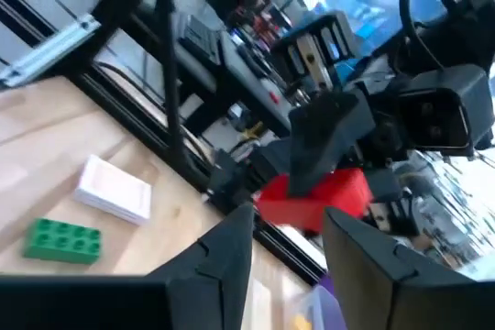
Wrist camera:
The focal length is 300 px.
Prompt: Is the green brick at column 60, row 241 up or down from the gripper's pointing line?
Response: down

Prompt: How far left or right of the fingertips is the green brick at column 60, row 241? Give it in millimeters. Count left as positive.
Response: +199

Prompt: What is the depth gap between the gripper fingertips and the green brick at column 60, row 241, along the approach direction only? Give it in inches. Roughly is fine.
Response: 5

